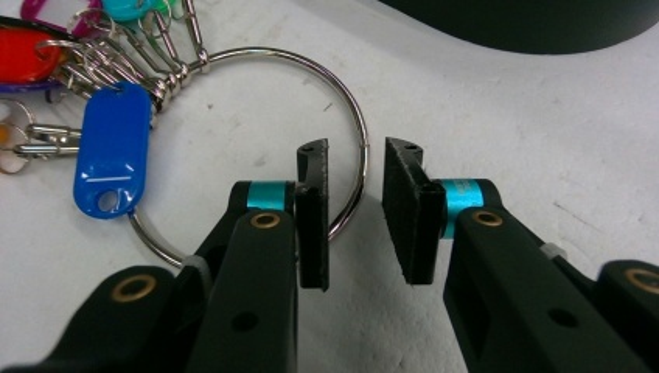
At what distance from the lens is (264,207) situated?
2.95 inches

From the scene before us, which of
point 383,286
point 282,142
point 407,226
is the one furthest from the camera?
point 282,142

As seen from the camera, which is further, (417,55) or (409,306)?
(417,55)

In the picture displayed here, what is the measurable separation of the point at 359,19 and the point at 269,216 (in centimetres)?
11.3

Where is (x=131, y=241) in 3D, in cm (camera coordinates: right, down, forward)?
(-6.3, 1.8, 10.6)

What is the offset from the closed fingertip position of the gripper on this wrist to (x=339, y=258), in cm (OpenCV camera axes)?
(-0.6, 1.6, -0.9)

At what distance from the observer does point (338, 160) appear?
0.383ft

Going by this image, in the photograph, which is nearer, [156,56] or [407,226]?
[407,226]

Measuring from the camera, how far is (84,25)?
0.425ft

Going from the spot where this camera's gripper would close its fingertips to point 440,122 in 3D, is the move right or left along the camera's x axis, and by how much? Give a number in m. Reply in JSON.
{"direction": "right", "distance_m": 0.032}

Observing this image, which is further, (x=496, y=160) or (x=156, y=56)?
(x=156, y=56)

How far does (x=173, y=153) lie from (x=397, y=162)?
80 mm

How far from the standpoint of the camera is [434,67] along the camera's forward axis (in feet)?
0.437

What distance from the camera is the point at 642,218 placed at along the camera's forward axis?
4.20 inches

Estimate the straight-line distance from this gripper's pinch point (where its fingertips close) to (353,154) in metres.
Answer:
0.018

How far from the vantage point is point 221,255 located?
68 millimetres

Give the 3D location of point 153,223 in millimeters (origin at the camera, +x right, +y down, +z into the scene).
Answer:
(-57, 12, 108)

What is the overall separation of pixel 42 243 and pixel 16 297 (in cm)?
1.6

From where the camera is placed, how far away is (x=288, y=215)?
67 millimetres

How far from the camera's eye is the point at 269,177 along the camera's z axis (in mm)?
115

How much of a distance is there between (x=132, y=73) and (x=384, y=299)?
116 mm

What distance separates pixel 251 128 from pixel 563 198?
4.28 inches

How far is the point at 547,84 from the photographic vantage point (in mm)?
129

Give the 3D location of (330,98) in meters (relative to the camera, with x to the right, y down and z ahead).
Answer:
(0.000, -0.033, 0.128)

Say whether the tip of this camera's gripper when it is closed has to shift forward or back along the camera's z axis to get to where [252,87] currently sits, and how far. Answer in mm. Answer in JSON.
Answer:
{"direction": "forward", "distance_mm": 18}

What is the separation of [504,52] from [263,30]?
0.100 meters

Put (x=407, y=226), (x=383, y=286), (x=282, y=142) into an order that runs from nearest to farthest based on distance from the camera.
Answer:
(x=407, y=226) → (x=383, y=286) → (x=282, y=142)
